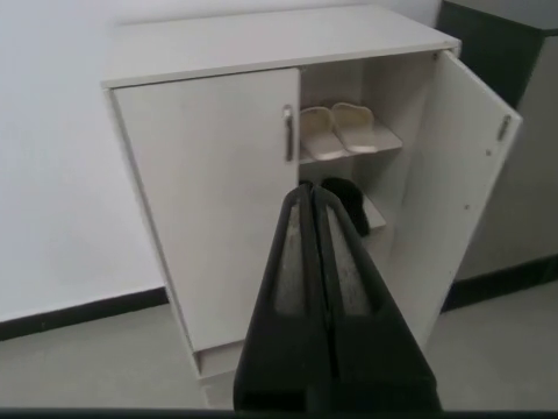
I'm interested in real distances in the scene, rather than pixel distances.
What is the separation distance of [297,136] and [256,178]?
0.092 metres

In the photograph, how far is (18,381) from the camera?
3.190 ft

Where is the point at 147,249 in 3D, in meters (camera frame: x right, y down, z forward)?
(-0.346, 0.106, 0.999)

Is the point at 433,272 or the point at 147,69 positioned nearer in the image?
the point at 147,69

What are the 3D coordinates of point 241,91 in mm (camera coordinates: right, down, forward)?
(-51, -157, 510)

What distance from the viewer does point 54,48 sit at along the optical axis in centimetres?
67.5

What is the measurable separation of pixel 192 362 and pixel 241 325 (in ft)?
0.552

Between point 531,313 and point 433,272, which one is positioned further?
point 531,313

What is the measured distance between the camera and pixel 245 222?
655 millimetres

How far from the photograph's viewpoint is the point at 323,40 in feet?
1.840

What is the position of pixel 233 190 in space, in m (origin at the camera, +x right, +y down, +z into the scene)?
(-0.073, -0.030, 0.605)

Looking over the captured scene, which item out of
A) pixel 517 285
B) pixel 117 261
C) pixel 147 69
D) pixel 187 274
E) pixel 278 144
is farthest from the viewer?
pixel 517 285

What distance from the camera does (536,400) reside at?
3.130 ft

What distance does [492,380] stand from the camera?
983 millimetres

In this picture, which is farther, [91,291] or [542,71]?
[91,291]

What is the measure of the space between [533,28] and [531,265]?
2.611 ft

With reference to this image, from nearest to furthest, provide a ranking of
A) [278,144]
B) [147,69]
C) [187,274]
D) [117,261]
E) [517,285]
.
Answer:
[147,69] < [278,144] < [187,274] < [117,261] < [517,285]

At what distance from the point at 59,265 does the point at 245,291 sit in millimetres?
522

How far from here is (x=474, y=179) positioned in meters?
0.577

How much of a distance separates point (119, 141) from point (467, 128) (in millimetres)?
497

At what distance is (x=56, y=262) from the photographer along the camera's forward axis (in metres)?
0.947

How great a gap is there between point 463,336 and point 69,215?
42.40 inches

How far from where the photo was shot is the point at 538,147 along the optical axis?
78.0 centimetres
